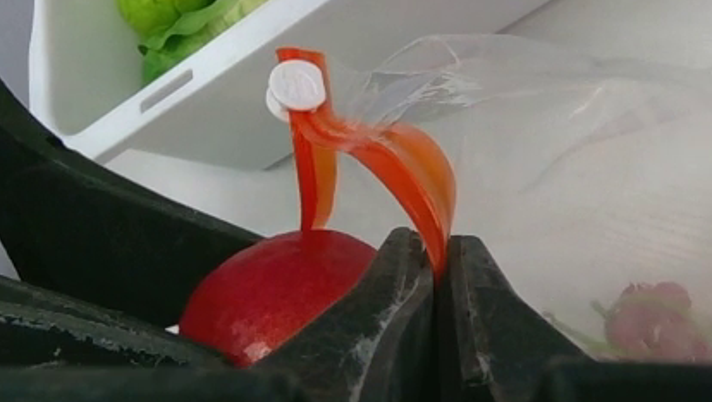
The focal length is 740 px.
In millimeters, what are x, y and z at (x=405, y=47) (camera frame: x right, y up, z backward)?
(29, 87, -415)

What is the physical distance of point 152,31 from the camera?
0.50 m

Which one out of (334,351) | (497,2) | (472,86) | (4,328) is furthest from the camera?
(472,86)

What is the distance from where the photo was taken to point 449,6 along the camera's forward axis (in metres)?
0.38

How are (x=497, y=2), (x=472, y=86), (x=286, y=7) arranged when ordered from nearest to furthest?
(x=286, y=7), (x=497, y=2), (x=472, y=86)

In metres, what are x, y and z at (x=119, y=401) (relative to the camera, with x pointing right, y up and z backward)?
(-0.011, -0.009, -0.036)

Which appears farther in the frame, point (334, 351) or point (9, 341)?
point (9, 341)

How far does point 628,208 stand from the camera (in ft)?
1.20

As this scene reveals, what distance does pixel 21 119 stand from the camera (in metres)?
0.23

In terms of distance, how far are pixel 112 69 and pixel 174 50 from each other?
52 mm

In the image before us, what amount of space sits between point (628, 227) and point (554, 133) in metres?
0.07

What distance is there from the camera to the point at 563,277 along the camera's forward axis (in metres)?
0.38

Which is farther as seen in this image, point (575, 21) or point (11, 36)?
point (11, 36)

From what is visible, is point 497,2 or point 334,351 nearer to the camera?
point 334,351

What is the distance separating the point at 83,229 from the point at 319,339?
0.15 metres

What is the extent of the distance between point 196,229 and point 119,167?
440 mm

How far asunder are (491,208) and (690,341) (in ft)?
0.42

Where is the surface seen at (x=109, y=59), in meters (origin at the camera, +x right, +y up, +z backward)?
(-0.156, 0.091, -0.492)

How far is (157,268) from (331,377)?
157 millimetres

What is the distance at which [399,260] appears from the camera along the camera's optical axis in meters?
0.13

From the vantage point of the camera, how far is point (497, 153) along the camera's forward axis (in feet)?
1.36

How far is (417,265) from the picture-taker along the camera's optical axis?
12.9 centimetres

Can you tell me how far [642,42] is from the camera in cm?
38.3
